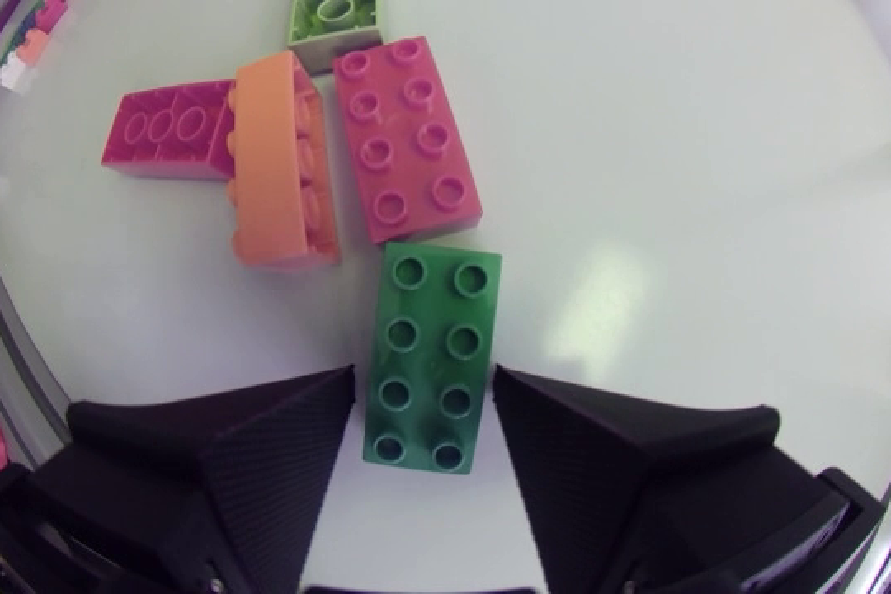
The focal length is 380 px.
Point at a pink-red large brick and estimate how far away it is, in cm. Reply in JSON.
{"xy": [408, 136], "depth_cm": 10.0}
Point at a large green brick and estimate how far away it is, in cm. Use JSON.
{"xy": [433, 357], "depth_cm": 10.1}
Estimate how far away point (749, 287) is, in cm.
11.3
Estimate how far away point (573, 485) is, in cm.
6.1
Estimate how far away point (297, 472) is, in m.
0.07
